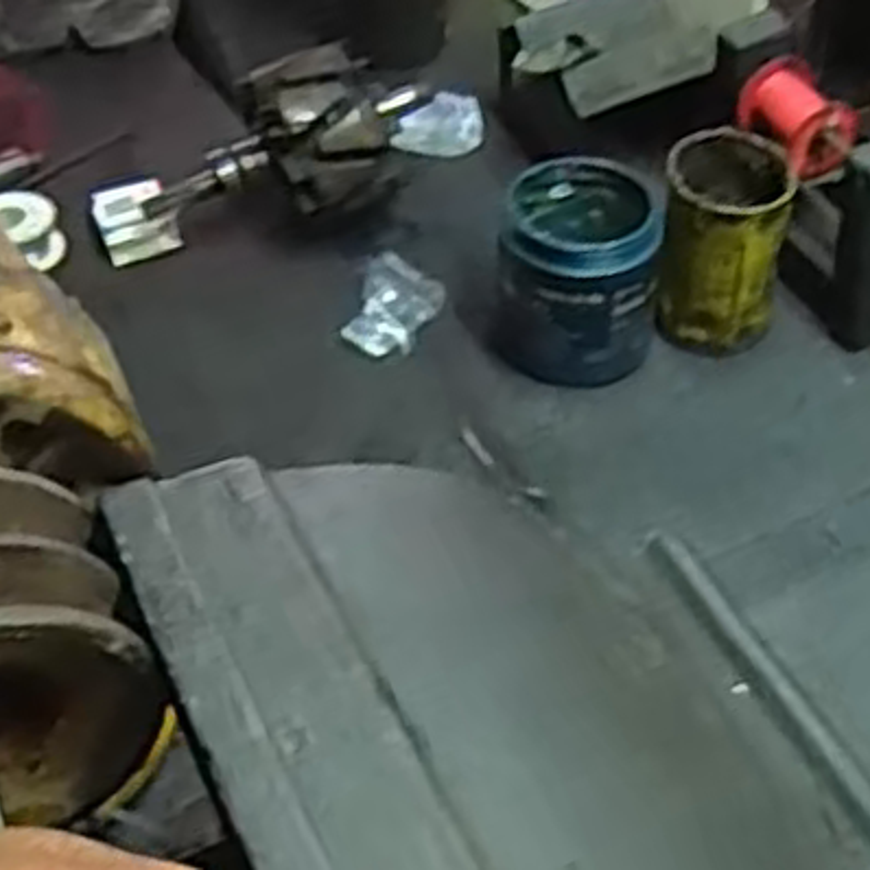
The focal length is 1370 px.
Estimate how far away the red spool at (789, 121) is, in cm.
85.3
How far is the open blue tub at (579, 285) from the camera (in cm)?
81.4
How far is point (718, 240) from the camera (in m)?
0.80
